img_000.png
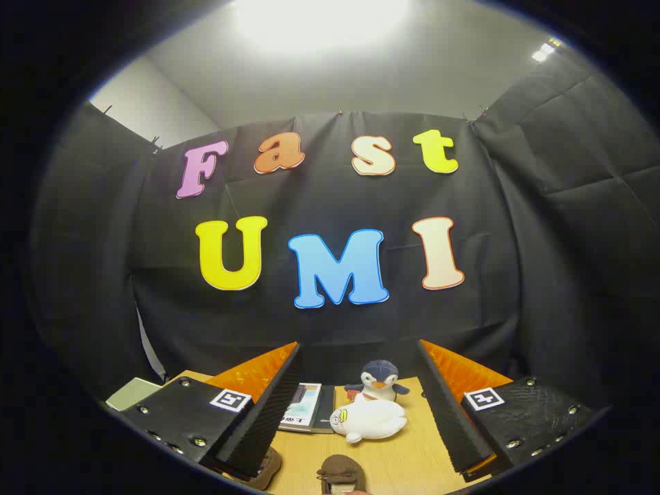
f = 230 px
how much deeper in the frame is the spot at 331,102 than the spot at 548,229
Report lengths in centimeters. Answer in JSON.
{"value_cm": 132.9}
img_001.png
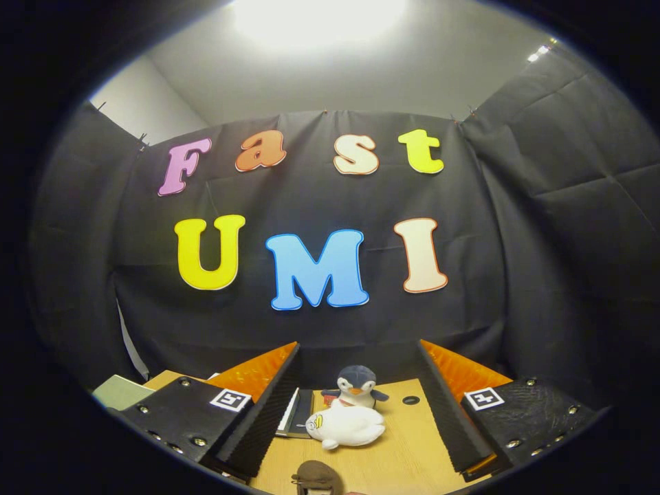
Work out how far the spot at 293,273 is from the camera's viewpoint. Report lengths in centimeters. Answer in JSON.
{"value_cm": 75.5}
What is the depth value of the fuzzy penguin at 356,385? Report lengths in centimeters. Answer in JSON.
{"value_cm": 42.2}
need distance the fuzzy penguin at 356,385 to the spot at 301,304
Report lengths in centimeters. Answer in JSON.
{"value_cm": 37.6}
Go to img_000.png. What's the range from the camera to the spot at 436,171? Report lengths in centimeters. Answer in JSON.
{"value_cm": 77.6}
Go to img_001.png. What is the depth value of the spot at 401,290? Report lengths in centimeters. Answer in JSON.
{"value_cm": 71.8}
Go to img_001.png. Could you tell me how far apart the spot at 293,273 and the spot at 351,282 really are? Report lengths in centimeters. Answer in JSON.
{"value_cm": 20.0}
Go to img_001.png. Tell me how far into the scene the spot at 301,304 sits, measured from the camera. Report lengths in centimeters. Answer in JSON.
{"value_cm": 73.7}
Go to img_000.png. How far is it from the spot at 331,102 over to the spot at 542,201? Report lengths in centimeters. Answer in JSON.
{"value_cm": 208.8}
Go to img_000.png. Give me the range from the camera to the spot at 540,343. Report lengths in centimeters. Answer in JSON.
{"value_cm": 41.1}
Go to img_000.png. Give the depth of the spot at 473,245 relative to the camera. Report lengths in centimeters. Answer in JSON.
{"value_cm": 68.6}
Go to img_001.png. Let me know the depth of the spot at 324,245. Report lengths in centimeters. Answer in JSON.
{"value_cm": 76.5}
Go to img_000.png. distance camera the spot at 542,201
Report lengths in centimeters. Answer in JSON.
{"value_cm": 47.0}
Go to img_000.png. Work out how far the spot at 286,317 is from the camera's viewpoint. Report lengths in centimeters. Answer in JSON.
{"value_cm": 76.9}
